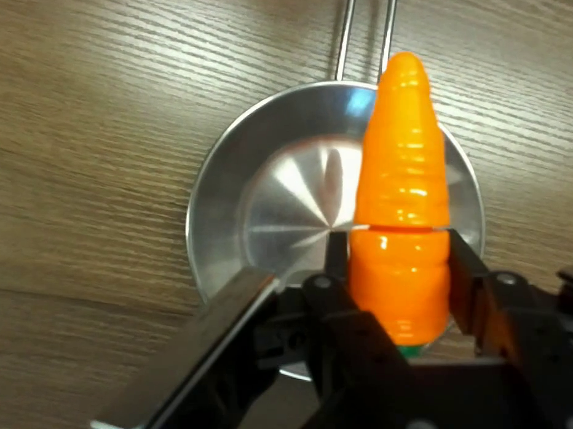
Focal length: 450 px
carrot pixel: [402, 182]
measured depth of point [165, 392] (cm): 9
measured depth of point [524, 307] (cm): 11
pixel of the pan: [285, 220]
